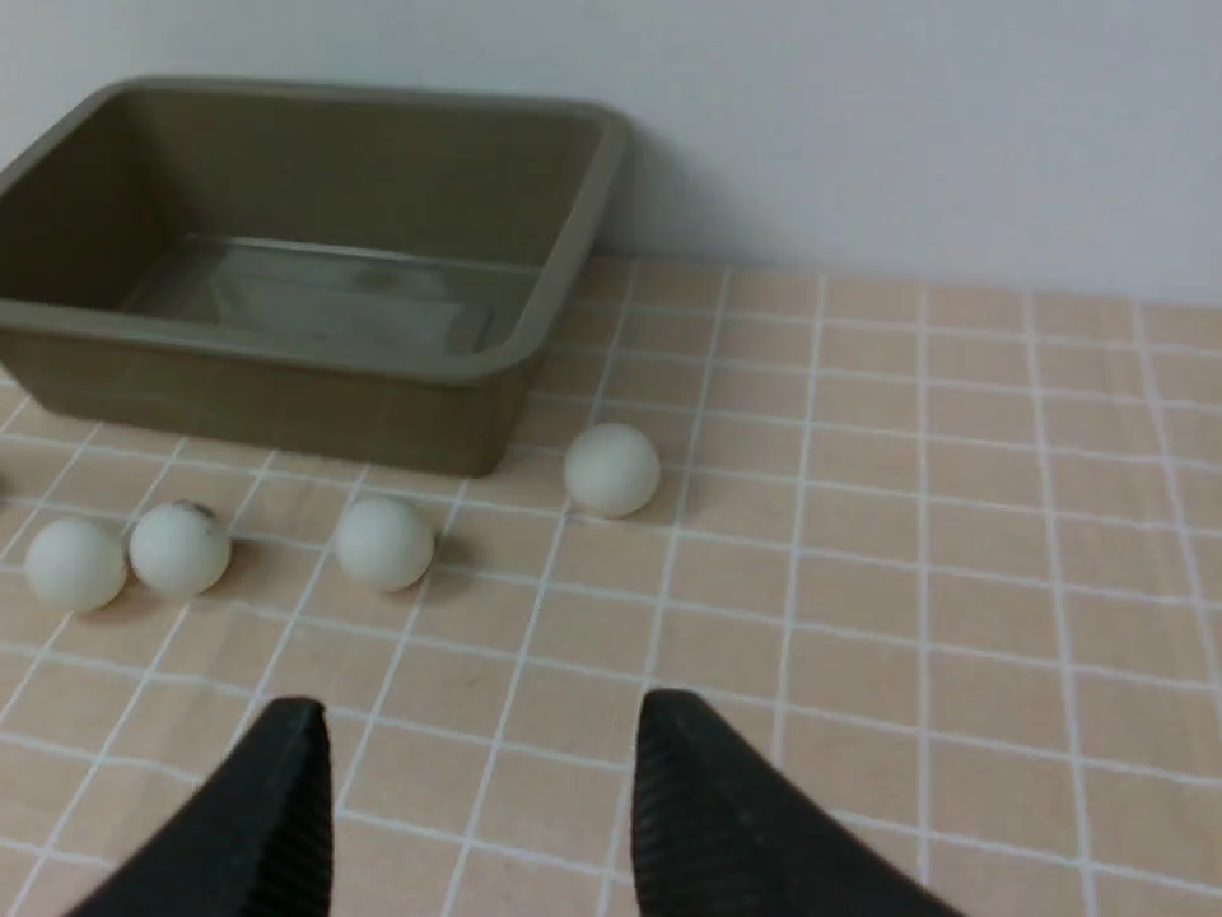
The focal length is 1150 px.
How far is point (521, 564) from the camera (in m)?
0.483
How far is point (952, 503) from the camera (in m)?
0.484
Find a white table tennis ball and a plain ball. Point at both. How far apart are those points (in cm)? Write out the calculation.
White table tennis ball: pixel (611, 460), depth ≈ 47.4 cm
Plain ball: pixel (74, 555), depth ≈ 46.4 cm
Offset across the image ≈ 22.1 cm
Depth offset = 47.4 - 46.4 = 1.0 cm
Total distance = sqrt(offset across the image^2 + depth offset^2) = sqrt(22.1^2 + 1.0^2) = 22.1 cm
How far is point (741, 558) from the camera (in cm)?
47.4
